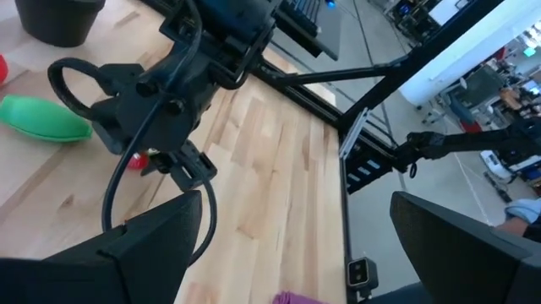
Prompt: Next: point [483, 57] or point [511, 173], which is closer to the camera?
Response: Point [483, 57] is closer to the camera.

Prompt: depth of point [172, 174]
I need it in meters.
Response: It's roughly 0.32 metres from the lens.

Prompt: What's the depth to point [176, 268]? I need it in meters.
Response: About 0.08 metres.

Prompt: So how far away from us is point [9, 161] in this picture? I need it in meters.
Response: I'd estimate 0.31 metres.

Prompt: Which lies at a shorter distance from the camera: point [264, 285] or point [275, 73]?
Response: Closer: point [264, 285]

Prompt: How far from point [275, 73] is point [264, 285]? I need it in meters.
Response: Roughly 0.53 metres in a straight line.

